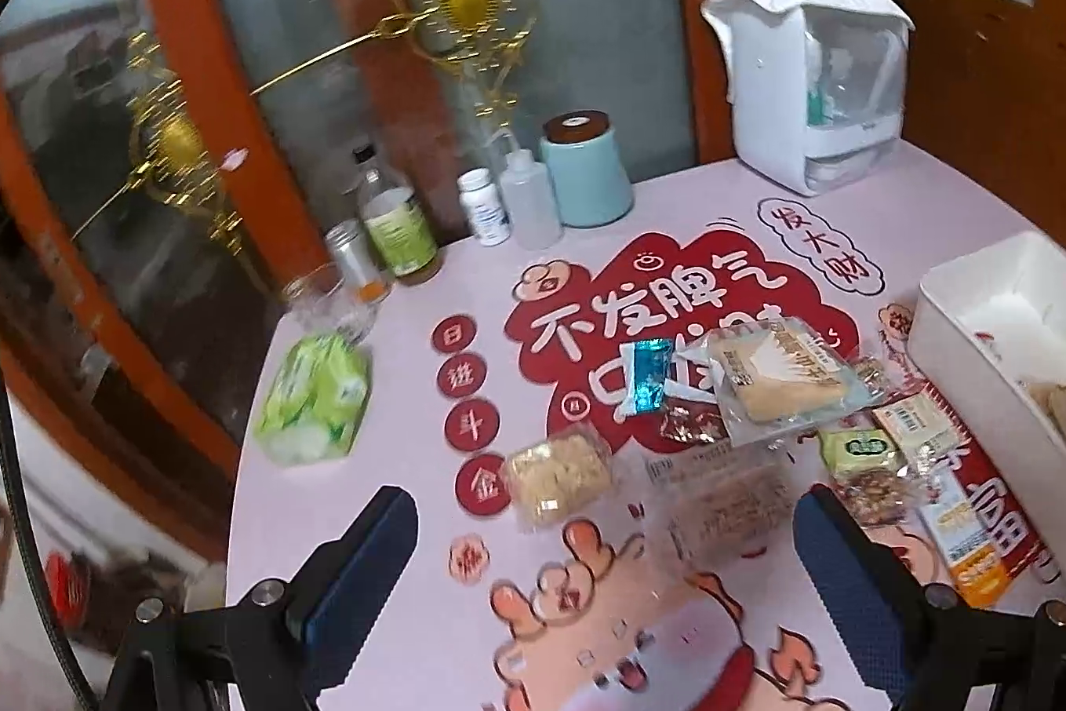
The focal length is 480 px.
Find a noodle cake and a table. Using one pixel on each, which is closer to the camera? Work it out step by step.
Noodle cake: at (558, 476), depth ~ 35.7 cm
Table: at (416, 674), depth ~ 28.5 cm
Comparison: 28.5 < 35.7
Closer: table
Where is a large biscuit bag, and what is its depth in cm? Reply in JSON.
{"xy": [784, 381], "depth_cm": 35.8}
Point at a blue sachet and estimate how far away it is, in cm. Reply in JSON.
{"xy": [649, 374], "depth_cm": 41.8}
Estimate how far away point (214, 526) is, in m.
0.936
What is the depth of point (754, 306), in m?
0.483
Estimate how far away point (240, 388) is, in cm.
74.3
